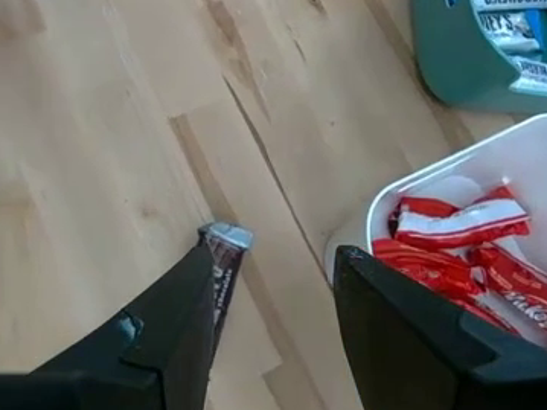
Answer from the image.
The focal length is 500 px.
Turned upside down by a half turn, would the image show the red wrapper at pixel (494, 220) in its left half? Yes.
Relative to the red wrapper, is the camera's pointing error a leftward one? Yes.
